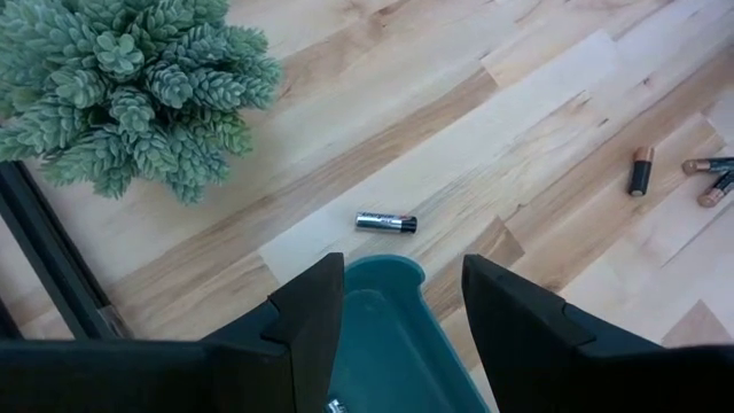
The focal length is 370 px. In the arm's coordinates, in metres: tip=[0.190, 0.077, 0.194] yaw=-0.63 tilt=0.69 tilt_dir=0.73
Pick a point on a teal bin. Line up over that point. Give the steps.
Teal bin: pixel (398, 374)
Going straight down, the gripper lands at: (342, 312)
Offset right in the picture ≈ 0.044 m
Offset up in the picture ≈ -0.046 m
Picture right, in the arm's axes = (cos(yaw), sin(yaw)) = (cos(-0.63), sin(-0.63)) = (0.808, -0.589)
Picture up, in the arm's axes = (-sin(yaw), cos(yaw)) = (0.589, 0.808)
Move = offset right × picture right + offset up × picture up = 0.044 × (0.808, -0.589) + (-0.046) × (0.589, 0.808) = (0.008, -0.063) m
Goal = tip + move = (0.190, 0.077) + (0.008, -0.063) = (0.198, 0.014) m
Length of the move = √(0.008² + (-0.063)²) = 0.064 m
Lined up before moving (within 0.02 m)? 0.064 ≥ 0.02, so no
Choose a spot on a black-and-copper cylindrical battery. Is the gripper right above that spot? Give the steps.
Black-and-copper cylindrical battery: pixel (646, 153)
Going straight down, the gripper lands at: (342, 312)
Offset right in the picture ≈ 0.290 m
Offset up in the picture ≈ 0.150 m
Picture right, in the arm's axes = (cos(yaw), sin(yaw)) = (cos(-0.63), sin(-0.63)) = (0.808, -0.589)
Picture up, in the arm's axes = (-sin(yaw), cos(yaw)) = (0.589, 0.808)
Move = offset right × picture right + offset up × picture up = 0.290 × (0.808, -0.589) + 0.150 × (0.589, 0.808) = (0.323, -0.050) m
Goal = tip + move = (0.190, 0.077) + (0.323, -0.050) = (0.513, 0.027) m
Length of the move = √(0.323² + (-0.050)²) = 0.327 m
Lined up (within 0.02 m)? 0.327 ≥ 0.02, so no
